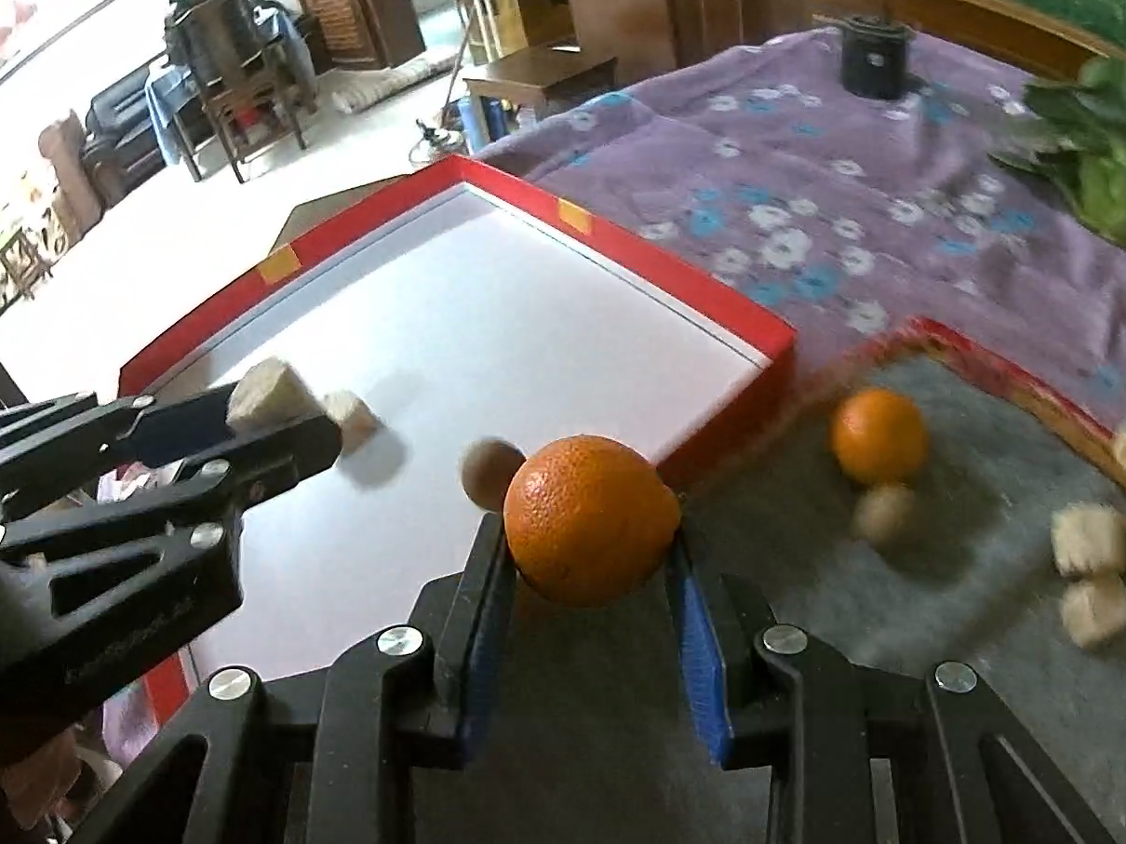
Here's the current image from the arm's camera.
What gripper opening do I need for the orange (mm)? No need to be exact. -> 32 millimeters
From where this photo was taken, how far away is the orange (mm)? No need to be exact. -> 99 millimeters
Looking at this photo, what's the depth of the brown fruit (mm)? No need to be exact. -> 155 millimeters
